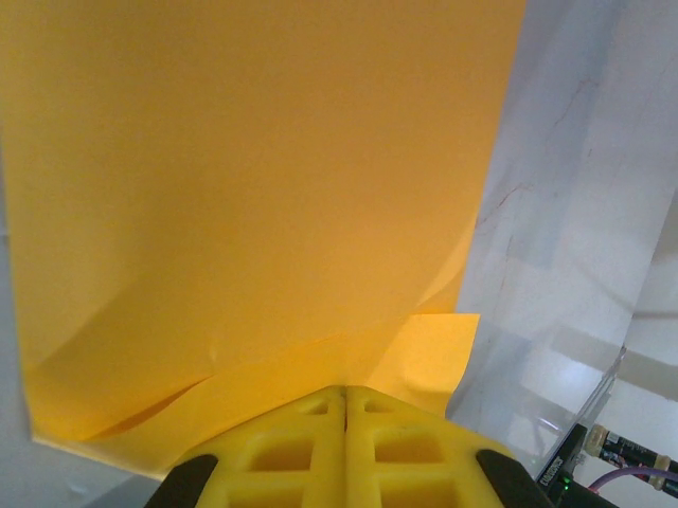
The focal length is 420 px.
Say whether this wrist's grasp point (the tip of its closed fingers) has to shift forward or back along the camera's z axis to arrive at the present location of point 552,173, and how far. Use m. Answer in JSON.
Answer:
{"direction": "forward", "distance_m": 0.060}

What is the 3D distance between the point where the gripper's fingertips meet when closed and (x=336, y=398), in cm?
1.2

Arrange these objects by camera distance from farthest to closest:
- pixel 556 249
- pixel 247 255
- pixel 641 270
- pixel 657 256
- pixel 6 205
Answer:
1. pixel 657 256
2. pixel 641 270
3. pixel 556 249
4. pixel 247 255
5. pixel 6 205

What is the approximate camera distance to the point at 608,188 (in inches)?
8.85

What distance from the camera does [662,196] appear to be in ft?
1.30

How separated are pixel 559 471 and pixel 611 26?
364mm

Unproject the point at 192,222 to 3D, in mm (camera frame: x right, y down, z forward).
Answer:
(-20, -4, 55)

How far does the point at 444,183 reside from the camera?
9.8cm

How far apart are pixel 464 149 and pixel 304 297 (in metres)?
0.06

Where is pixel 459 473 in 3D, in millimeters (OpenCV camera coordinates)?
(17, 31, 58)

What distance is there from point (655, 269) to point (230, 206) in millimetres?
650

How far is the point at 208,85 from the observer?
0.170 ft

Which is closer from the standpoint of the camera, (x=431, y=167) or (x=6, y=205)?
(x=6, y=205)

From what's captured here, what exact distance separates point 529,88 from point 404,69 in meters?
0.06

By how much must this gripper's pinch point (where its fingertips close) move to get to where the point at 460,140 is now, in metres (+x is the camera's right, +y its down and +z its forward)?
(0.027, -0.061, 0.004)

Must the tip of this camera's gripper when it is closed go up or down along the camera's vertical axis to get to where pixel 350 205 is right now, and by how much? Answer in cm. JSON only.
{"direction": "up", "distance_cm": 4.4}

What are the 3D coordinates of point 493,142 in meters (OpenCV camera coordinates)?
(0.041, -0.030, 0.111)

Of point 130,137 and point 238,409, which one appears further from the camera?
point 238,409

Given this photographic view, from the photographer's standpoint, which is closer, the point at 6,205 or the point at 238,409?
the point at 6,205

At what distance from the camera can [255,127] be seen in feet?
0.19

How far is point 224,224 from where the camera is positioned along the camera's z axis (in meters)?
0.06

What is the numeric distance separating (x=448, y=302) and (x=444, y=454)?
59 mm

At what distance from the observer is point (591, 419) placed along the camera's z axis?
0.50 meters

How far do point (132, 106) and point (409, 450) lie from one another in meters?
0.07

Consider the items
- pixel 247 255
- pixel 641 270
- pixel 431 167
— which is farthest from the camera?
pixel 641 270

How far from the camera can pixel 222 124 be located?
0.178 feet

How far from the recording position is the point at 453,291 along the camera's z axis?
0.390 ft
